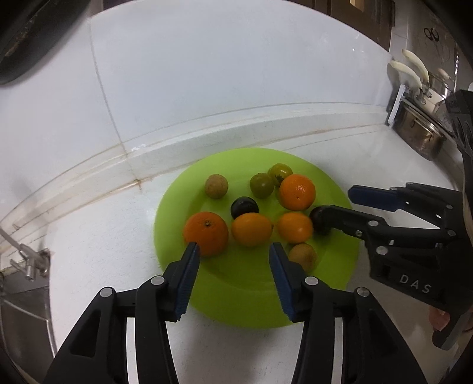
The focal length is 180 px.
Determine the physical width of the tan round fruit @ (216, 186). I need it in meters. Format: JSON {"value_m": 0.027}
nearer the camera? the dark plum @ (244, 207) or the lime-green plate @ (241, 300)
Format: JSON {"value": "lime-green plate"}
